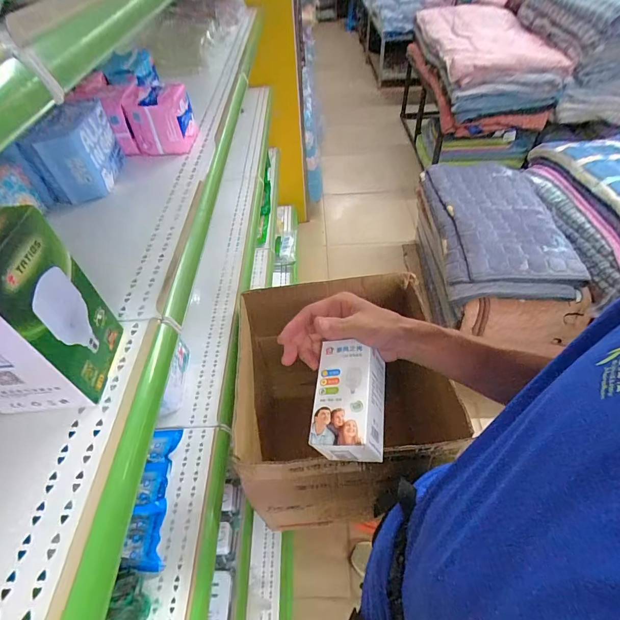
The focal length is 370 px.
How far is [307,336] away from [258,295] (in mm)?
443

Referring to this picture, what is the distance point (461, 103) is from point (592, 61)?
67.4 centimetres

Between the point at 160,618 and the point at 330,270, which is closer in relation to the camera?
the point at 160,618

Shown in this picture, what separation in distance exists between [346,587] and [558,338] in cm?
119.4

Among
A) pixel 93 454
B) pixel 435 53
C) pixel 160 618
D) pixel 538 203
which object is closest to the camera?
pixel 93 454

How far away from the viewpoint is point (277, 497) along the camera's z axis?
729 millimetres

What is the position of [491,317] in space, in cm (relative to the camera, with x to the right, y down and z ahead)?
(70.0, 2.9, 141.6)

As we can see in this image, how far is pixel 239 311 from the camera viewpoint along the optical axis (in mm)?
849

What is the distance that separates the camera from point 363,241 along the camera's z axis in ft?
7.525

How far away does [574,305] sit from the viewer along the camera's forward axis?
54.30 inches

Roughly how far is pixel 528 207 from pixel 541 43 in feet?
3.640

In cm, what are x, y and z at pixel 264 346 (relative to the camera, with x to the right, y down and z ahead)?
(-12.3, 9.8, 98.7)

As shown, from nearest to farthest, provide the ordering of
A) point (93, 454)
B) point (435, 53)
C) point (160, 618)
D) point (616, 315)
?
1. point (616, 315)
2. point (93, 454)
3. point (160, 618)
4. point (435, 53)

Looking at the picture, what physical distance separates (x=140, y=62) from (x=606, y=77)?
93.38 inches

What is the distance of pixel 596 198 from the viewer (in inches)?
56.82

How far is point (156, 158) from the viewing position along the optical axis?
723 mm

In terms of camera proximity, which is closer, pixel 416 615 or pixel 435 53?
pixel 416 615

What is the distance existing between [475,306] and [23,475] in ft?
4.813

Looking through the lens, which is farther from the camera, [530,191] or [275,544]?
[530,191]

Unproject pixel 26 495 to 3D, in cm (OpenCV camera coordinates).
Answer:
(-25.4, 16.6, 32.9)

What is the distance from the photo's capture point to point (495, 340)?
144.5 cm

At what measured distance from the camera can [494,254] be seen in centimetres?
138.6

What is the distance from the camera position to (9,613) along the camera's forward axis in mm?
272
